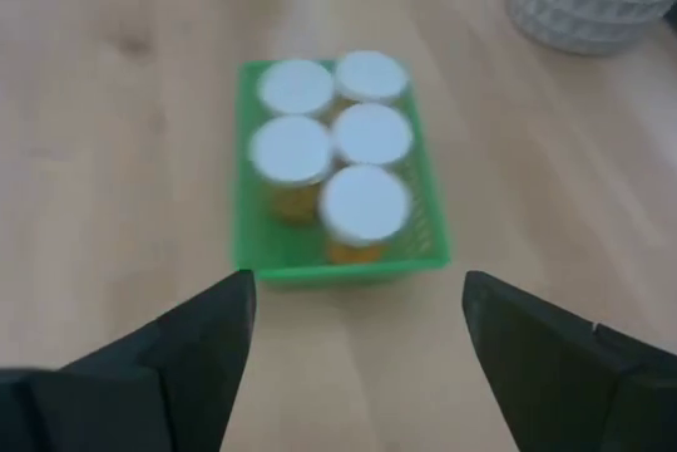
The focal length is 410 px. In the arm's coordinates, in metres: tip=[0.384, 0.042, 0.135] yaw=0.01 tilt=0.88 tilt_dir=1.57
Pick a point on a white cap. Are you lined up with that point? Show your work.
White cap: pixel (365, 199)
Where the gripper would land if it went straight down: (332, 382)
Gap right in the image: about 0.015 m
Gap up in the image: about 0.081 m
Image right, in the arm's axes = (cos(yaw), sin(yaw)) = (cos(0.01), sin(0.01)) = (1.000, 0.010)
Image up, in the arm's axes = (-sin(yaw), cos(yaw)) = (-0.010, 1.000)
Move = gap right * image right + gap up * image up = 0.015 * (1.000, 0.010) + 0.081 * (-0.010, 1.000) = (0.014, 0.081) m
New position = tip + move = (0.384, 0.042) + (0.014, 0.081) = (0.398, 0.123) m
Distance to move = sqrt(0.014^2 + 0.081^2) = 0.082 m
Lined up (within 0.02 m)? 0.082 >= 0.02, so no
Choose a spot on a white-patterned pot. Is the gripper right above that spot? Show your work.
White-patterned pot: pixel (588, 26)
Where the gripper would land if it went straight down: (332, 382)
Gap right in the image: about 0.218 m
Gap up in the image: about 0.277 m
Image right, in the arm's axes = (cos(yaw), sin(yaw)) = (cos(0.01), sin(0.01)) = (1.000, 0.010)
Image up, in the arm's axes = (-sin(yaw), cos(yaw)) = (-0.010, 1.000)
Move = gap right * image right + gap up * image up = 0.218 * (1.000, 0.010) + 0.277 * (-0.010, 1.000) = (0.215, 0.279) m
New position = tip + move = (0.384, 0.042) + (0.215, 0.279) = (0.599, 0.321) m
Distance to move = sqrt(0.215^2 + 0.279^2) = 0.352 m
Lined up (within 0.02 m)? 0.352 >= 0.02, so no
